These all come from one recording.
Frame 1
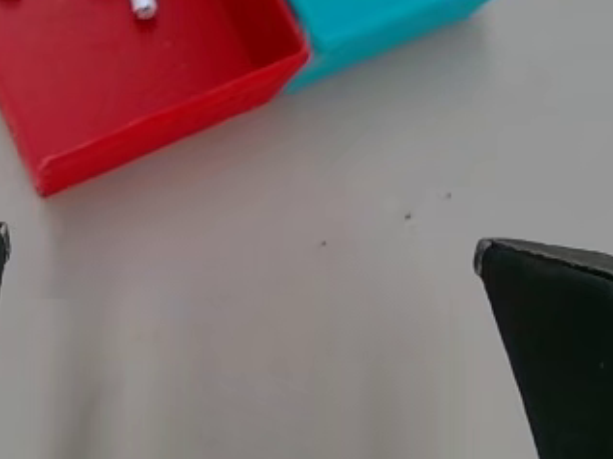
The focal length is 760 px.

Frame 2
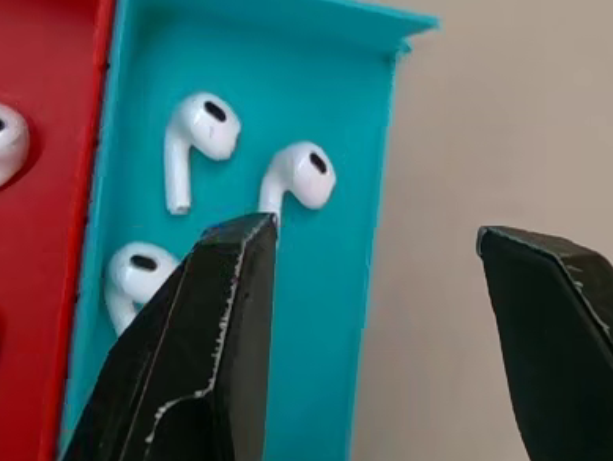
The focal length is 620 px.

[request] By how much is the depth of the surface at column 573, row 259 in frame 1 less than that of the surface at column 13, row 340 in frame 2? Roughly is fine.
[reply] 7 centimeters
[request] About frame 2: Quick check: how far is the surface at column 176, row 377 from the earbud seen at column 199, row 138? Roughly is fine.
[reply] 10 centimeters
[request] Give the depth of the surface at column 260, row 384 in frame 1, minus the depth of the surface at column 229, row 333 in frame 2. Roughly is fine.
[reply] 13 centimeters
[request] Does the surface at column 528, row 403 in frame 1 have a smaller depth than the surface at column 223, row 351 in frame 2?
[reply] no
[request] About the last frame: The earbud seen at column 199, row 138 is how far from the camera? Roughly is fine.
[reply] 16 centimeters
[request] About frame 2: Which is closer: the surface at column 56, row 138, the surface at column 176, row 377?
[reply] the surface at column 176, row 377
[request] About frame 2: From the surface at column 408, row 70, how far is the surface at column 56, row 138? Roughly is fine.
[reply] 10 centimeters
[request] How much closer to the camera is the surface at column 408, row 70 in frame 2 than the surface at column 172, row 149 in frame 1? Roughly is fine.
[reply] 3 centimeters
